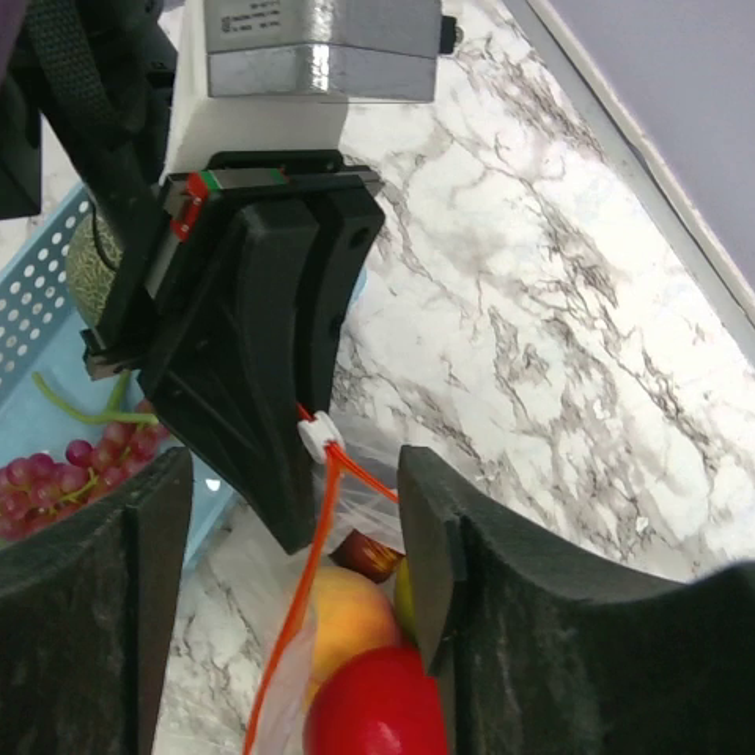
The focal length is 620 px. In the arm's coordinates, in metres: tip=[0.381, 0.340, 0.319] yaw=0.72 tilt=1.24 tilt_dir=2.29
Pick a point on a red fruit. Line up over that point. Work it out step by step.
Red fruit: pixel (378, 707)
Going straight down, the gripper lands at: (298, 503)
Offset right in the picture ≈ 0.033 m
Offset up in the picture ≈ -0.074 m
Picture right, in the arm's axes = (cos(yaw), sin(yaw)) = (cos(0.72), sin(0.72)) = (0.752, 0.659)
Picture up, in the arm's axes = (-sin(yaw), cos(yaw)) = (-0.659, 0.752)
Move = offset right * picture right + offset up * picture up = 0.033 * (0.752, 0.659) + (-0.074) * (-0.659, 0.752) = (0.074, -0.034) m
New position = tip + move = (0.381, 0.340) + (0.074, -0.034) = (0.455, 0.306) m
Distance to move = sqrt(0.074^2 + (-0.034)^2) = 0.081 m
Lined up before moving (within 0.02 m)? 0.081 >= 0.02, so no
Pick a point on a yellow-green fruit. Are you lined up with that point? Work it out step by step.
Yellow-green fruit: pixel (95, 255)
Going straight down, the gripper lands at: (298, 503)
Offset right in the picture ≈ -0.124 m
Offset up in the picture ≈ 0.168 m
Picture right, in the arm's axes = (cos(yaw), sin(yaw)) = (cos(0.72), sin(0.72)) = (0.752, 0.659)
Picture up, in the arm's axes = (-sin(yaw), cos(yaw)) = (-0.659, 0.752)
Move = offset right * picture right + offset up * picture up = -0.124 * (0.752, 0.659) + 0.168 * (-0.659, 0.752) = (-0.204, 0.045) m
New position = tip + move = (0.381, 0.340) + (-0.204, 0.045) = (0.177, 0.385) m
Distance to move = sqrt((-0.204)^2 + 0.045^2) = 0.209 m
Lined up (within 0.02 m)? 0.209 >= 0.02, so no
